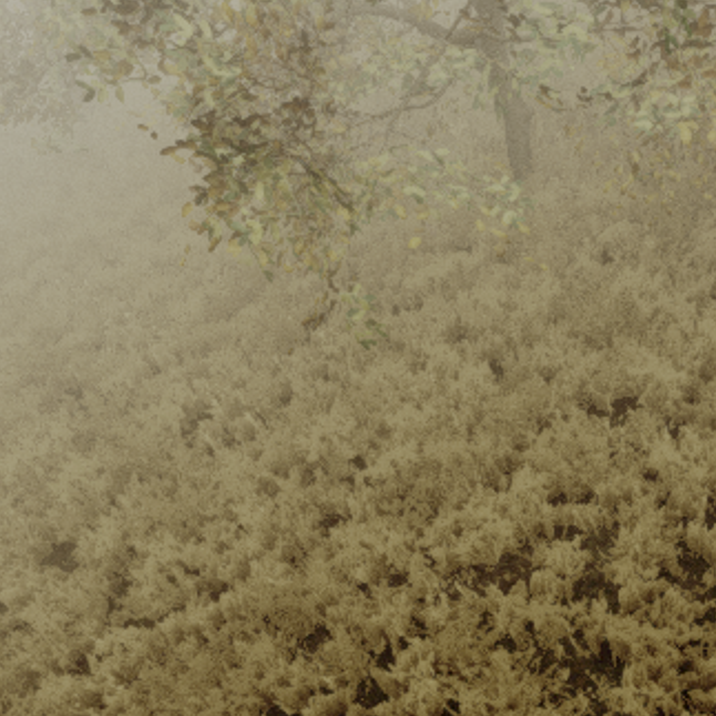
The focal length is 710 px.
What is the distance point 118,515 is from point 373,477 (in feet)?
8.53

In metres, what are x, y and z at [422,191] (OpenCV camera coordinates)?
(0.60, -1.43, 6.55)

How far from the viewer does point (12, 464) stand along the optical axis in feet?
26.2

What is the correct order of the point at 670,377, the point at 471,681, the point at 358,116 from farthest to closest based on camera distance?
the point at 358,116 → the point at 670,377 → the point at 471,681

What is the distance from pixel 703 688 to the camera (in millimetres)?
4448

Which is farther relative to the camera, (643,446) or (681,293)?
(681,293)

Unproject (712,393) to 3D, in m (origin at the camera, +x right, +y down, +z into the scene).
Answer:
(3.17, 0.33, 6.09)

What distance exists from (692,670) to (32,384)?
8.43 metres

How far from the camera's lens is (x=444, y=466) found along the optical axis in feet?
20.4

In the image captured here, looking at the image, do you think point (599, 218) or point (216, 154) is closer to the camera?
point (216, 154)

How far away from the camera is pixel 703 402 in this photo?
597cm

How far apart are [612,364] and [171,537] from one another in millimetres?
4410

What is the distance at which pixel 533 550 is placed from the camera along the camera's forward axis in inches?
227

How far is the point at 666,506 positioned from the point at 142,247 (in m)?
8.87

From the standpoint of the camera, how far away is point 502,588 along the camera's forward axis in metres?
5.58

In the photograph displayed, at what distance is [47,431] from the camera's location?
8.87 meters

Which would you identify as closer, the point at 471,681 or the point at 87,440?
the point at 471,681

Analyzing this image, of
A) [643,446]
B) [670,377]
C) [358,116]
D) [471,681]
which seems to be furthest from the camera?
[358,116]

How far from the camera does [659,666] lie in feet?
14.6

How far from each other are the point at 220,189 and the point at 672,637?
4761 millimetres

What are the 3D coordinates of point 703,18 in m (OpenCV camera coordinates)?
(2.86, -2.73, 6.03)

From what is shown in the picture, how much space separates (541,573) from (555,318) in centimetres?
348

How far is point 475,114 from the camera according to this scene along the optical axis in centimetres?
1202
